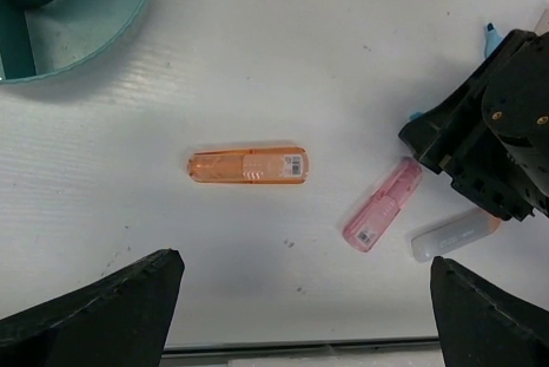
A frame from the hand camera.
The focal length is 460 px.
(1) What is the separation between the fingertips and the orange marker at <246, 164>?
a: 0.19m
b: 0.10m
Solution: a
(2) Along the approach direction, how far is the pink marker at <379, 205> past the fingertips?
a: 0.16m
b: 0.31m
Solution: a
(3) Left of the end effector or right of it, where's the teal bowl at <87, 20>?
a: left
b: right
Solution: a
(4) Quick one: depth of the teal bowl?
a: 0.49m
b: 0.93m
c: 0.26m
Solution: c
